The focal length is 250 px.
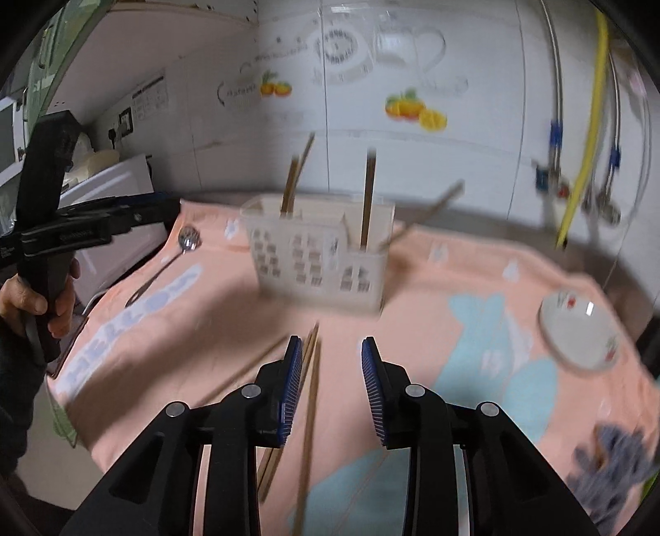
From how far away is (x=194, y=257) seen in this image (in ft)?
1.656

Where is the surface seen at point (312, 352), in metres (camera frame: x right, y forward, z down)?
(-0.021, 0.304, 0.089)

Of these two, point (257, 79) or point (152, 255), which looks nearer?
point (257, 79)

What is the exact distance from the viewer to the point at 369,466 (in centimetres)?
19.1

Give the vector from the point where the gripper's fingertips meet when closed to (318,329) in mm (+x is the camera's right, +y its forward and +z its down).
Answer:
(-15, 208, 28)

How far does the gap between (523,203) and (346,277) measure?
1.115 feet

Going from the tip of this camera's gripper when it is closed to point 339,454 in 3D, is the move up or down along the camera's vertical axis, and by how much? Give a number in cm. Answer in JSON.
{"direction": "down", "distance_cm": 13.0}

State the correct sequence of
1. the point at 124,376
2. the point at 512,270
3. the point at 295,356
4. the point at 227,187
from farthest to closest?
the point at 227,187, the point at 512,270, the point at 124,376, the point at 295,356

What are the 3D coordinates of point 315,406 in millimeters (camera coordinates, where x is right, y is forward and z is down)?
(-15, 247, 133)

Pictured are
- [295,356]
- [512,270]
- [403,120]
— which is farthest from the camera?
[512,270]

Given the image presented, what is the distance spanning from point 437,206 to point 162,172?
684 mm

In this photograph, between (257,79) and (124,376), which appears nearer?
(124,376)

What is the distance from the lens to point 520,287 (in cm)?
36.5

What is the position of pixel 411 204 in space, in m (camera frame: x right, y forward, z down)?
(0.135, 0.393, -0.127)

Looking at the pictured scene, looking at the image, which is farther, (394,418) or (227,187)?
(227,187)

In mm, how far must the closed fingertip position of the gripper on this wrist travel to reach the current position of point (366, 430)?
152

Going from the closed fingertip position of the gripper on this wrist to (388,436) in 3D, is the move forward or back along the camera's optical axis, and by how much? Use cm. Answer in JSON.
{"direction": "back", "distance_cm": 6.6}

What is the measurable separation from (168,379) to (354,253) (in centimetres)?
28.9

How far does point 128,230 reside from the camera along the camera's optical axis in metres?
0.141

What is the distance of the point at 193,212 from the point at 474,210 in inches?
23.16

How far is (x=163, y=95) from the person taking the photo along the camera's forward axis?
39.5 cm

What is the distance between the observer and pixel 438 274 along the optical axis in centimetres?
41.8

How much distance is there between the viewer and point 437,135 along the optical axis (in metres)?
0.326

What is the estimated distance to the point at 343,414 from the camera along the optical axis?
0.783 ft

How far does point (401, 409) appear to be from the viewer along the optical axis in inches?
2.83

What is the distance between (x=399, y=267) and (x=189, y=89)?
592 millimetres

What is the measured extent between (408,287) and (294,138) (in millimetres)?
329
